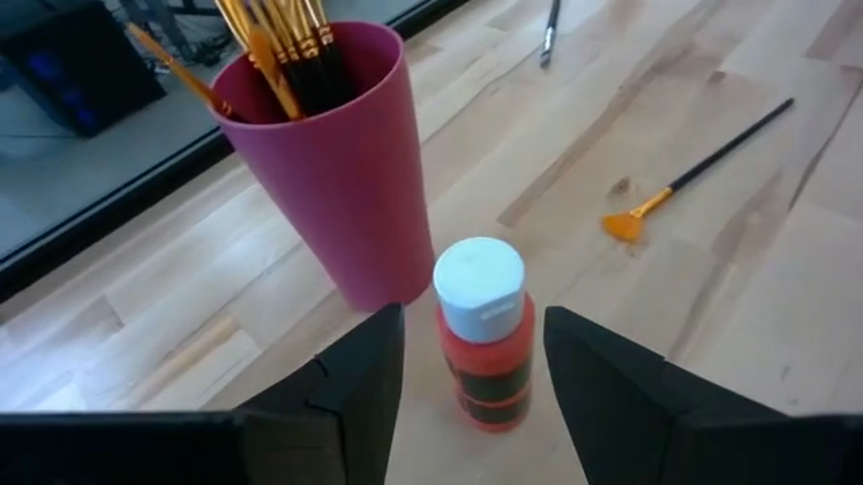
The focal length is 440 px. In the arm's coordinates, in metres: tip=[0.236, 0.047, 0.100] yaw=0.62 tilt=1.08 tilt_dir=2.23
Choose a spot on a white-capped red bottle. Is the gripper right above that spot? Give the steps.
White-capped red bottle: pixel (482, 330)
Going straight down, the gripper lands at: (477, 454)
Error right in the image ~ 0.003 m
Error up in the image ~ 0.009 m
Image right, in the arm's axes = (cos(yaw), sin(yaw)) = (cos(0.62), sin(0.62)) = (0.814, 0.581)
Image up, in the arm's axes = (-sin(yaw), cos(yaw)) = (-0.581, 0.814)
Move = error right * image right + error up * image up = 0.003 * (0.814, 0.581) + 0.009 * (-0.581, 0.814) = (-0.003, 0.009) m
New position = tip + move = (0.236, 0.047) + (-0.003, 0.009) = (0.233, 0.056) m
Distance to move = sqrt((-0.003)**2 + 0.009**2) = 0.009 m
Lined up (within 0.02 m)? 0.009 < 0.02, so yes
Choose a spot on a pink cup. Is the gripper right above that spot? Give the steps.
Pink cup: pixel (331, 160)
Going straight down, the gripper lands at: (477, 454)
Error right in the image ~ -0.047 m
Error up in the image ~ 0.067 m
Image right, in the arm's axes = (cos(yaw), sin(yaw)) = (cos(0.62), sin(0.62)) = (0.814, 0.581)
Image up, in the arm's axes = (-sin(yaw), cos(yaw)) = (-0.581, 0.814)
Move = error right * image right + error up * image up = -0.047 * (0.814, 0.581) + 0.067 * (-0.581, 0.814) = (-0.077, 0.027) m
New position = tip + move = (0.236, 0.047) + (-0.077, 0.027) = (0.159, 0.074) m
Distance to move = sqrt((-0.077)**2 + 0.027**2) = 0.082 m
Lined up (within 0.02 m)? 0.082 >= 0.02, so no
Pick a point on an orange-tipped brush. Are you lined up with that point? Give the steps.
Orange-tipped brush: pixel (695, 170)
Going straight down, the gripper lands at: (477, 454)
Error right in the image ~ 0.147 m
Error up in the image ~ 0.157 m
Image right, in the arm's axes = (cos(yaw), sin(yaw)) = (cos(0.62), sin(0.62)) = (0.814, 0.581)
Image up, in the arm's axes = (-sin(yaw), cos(yaw)) = (-0.581, 0.814)
Move = error right * image right + error up * image up = 0.147 * (0.814, 0.581) + 0.157 * (-0.581, 0.814) = (0.028, 0.213) m
New position = tip + move = (0.236, 0.047) + (0.028, 0.213) = (0.264, 0.260) m
Distance to move = sqrt(0.028**2 + 0.213**2) = 0.215 m
Lined up (within 0.02 m)? 0.215 >= 0.02, so no
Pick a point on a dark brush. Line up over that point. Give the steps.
Dark brush: pixel (552, 27)
Going straight down, the gripper lands at: (477, 454)
Error right in the image ~ 0.095 m
Error up in the image ~ 0.370 m
Image right, in the arm's axes = (cos(yaw), sin(yaw)) = (cos(0.62), sin(0.62)) = (0.814, 0.581)
Image up, in the arm's axes = (-sin(yaw), cos(yaw)) = (-0.581, 0.814)
Move = error right * image right + error up * image up = 0.095 * (0.814, 0.581) + 0.370 * (-0.581, 0.814) = (-0.138, 0.356) m
New position = tip + move = (0.236, 0.047) + (-0.138, 0.356) = (0.098, 0.403) m
Distance to move = sqrt((-0.138)**2 + 0.356**2) = 0.382 m
Lined up already (within 0.02 m)? 0.382 >= 0.02, so no
